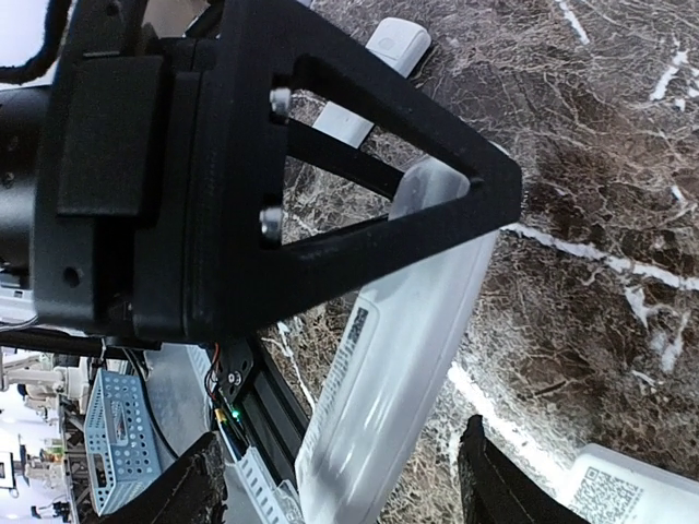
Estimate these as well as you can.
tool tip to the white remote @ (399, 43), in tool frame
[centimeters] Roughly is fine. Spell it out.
right by four centimetres, up by thirteen centimetres, forward by twenty-three centimetres
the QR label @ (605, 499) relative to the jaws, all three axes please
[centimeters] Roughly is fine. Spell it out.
right by eleven centimetres, down by five centimetres, back by one centimetre
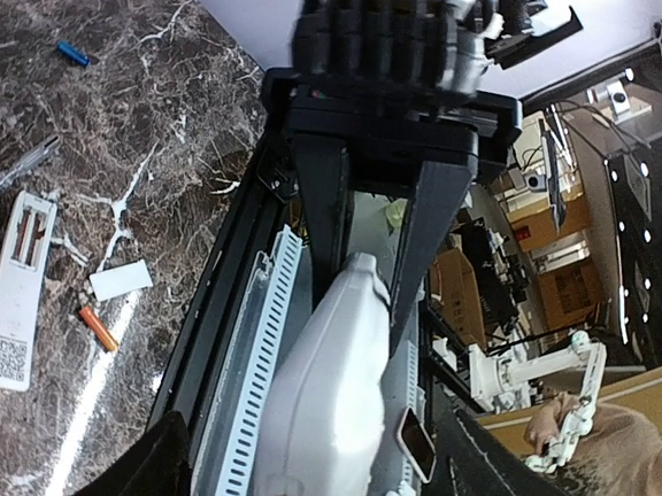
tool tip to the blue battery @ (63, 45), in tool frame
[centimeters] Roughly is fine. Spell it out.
left by twenty-six centimetres, up by twelve centimetres, forward by thirty-two centimetres
